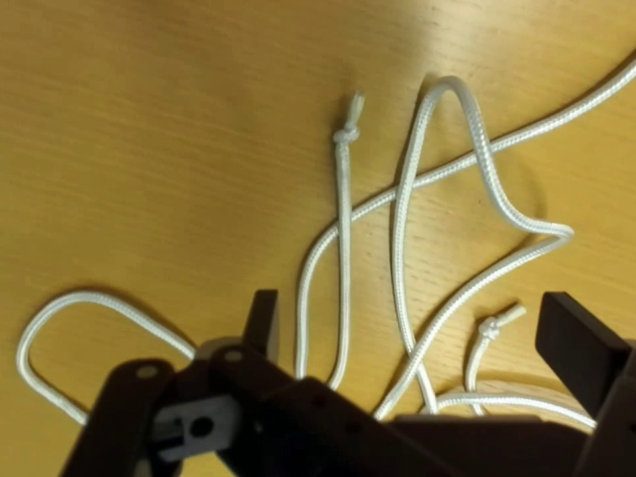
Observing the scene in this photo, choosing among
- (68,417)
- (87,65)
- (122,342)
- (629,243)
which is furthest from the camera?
(68,417)

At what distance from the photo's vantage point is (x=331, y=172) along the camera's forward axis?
0.802ft

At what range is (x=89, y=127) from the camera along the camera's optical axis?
9.50 inches

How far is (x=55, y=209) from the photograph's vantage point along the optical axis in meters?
0.26

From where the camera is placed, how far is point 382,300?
269 millimetres

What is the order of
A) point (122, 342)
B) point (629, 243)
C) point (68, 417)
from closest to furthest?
point (629, 243), point (122, 342), point (68, 417)

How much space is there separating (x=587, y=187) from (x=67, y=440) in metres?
0.34

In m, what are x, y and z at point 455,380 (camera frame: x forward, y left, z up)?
(0.286, -0.081, -0.084)

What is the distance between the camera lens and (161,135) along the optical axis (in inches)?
9.49

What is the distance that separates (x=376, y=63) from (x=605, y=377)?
16.2 centimetres

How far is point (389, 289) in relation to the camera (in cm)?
26.7

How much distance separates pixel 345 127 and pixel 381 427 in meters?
0.17

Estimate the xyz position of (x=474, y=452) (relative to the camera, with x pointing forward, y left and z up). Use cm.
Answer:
(8.7, -2.8, -3.8)

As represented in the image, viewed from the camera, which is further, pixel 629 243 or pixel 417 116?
pixel 629 243

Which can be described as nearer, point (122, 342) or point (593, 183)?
point (593, 183)

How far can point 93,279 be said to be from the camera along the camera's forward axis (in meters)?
0.27

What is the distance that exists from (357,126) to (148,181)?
0.11 metres

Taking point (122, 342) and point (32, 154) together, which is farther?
point (122, 342)

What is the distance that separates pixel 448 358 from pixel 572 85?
0.515ft

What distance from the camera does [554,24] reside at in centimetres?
21.8

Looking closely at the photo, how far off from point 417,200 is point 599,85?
98 millimetres

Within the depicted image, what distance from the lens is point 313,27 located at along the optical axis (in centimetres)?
22.1

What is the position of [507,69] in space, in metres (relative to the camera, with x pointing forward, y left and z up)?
(0.225, -0.087, 0.078)
